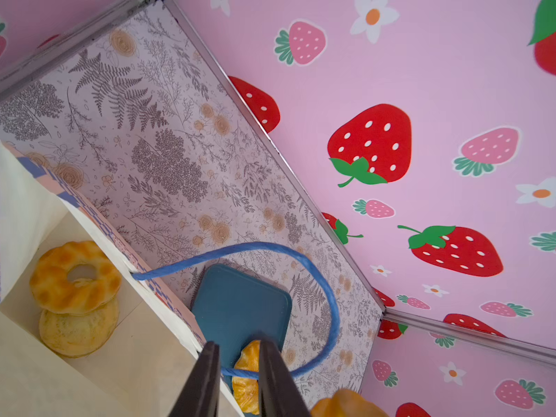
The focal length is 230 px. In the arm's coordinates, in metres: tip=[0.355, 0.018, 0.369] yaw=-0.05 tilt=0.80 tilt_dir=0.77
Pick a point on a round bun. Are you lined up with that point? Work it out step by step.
Round bun: pixel (77, 334)
Going straight down, the gripper lands at: (118, 265)
Gap right in the picture ≈ -0.051 m
Gap up in the picture ≈ -0.072 m
Picture right, in the arm's axes = (cos(yaw), sin(yaw)) = (cos(-0.05), sin(-0.05)) = (0.999, -0.050)
Picture up, in the arm's axes = (-sin(yaw), cos(yaw)) = (0.050, 0.999)
Move = gap right · picture right + gap up · picture up = -0.051 · (0.999, -0.050) + (-0.072) · (0.050, 0.999) = (-0.055, -0.069) m
Goal = tip + move = (0.355, 0.018) + (-0.055, -0.069) = (0.300, -0.051) m
Length of the move = √((-0.055)² + (-0.069)²) = 0.088 m
Lined up (within 0.02 m)? 0.088 ≥ 0.02, so no
